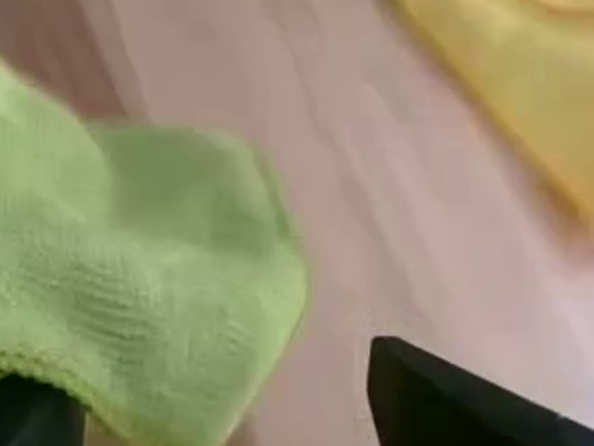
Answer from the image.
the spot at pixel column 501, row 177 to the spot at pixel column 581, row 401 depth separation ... 44 millimetres
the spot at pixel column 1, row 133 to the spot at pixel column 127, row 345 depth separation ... 33 millimetres
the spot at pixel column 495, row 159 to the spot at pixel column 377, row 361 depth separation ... 172 millimetres
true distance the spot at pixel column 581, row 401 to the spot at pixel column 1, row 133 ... 198 millimetres
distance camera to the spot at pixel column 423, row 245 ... 229 millimetres
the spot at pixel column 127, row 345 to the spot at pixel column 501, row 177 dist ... 201 millimetres
